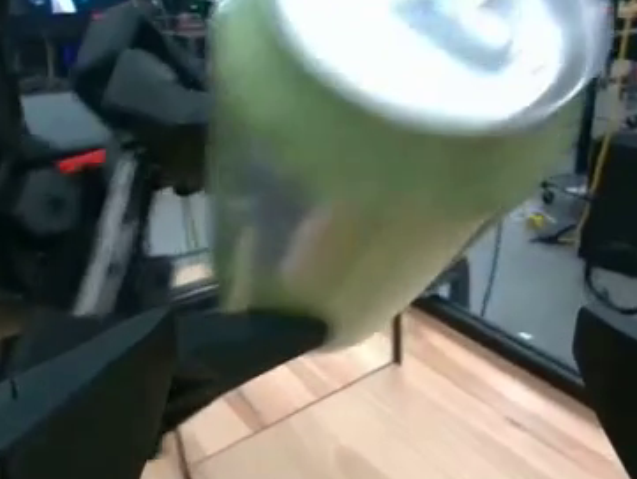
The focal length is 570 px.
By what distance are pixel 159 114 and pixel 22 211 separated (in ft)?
0.17

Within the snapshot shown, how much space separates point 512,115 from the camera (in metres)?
0.10

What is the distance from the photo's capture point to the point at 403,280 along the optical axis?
5.60 inches

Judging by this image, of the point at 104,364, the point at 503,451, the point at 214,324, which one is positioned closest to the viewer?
the point at 104,364

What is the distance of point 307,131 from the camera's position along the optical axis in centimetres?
10.3

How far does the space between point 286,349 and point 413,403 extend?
0.32 metres

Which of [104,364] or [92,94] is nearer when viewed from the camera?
[104,364]

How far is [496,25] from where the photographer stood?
0.10 m

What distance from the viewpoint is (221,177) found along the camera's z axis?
0.443ft

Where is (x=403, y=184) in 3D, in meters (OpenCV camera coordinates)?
(0.016, -0.010, 0.107)

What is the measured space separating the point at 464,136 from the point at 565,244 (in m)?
2.93

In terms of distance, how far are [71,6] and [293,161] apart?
1019 millimetres

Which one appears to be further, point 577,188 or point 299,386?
point 577,188

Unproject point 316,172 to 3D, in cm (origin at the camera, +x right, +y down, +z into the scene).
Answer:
(0.0, -1.3, 11.0)

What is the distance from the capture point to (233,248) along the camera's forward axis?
14.6 cm

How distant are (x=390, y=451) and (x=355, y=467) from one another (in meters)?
0.03

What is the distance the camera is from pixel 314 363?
1.912 ft

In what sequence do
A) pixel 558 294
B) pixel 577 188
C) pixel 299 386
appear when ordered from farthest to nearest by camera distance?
pixel 577 188, pixel 558 294, pixel 299 386

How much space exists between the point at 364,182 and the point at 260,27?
3.4 cm

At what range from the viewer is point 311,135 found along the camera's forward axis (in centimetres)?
10.3

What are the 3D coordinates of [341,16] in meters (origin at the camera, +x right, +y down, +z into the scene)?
(0.004, -0.038, 0.097)

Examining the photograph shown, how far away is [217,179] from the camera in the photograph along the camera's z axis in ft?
0.45
